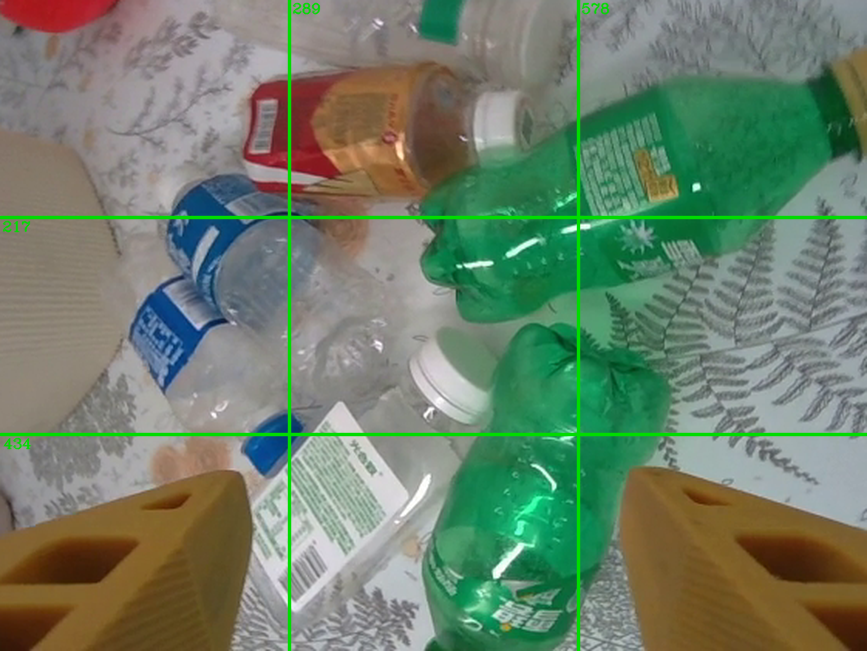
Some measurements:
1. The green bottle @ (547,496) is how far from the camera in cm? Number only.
20.1
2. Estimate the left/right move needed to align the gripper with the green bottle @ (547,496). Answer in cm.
right: 3.7
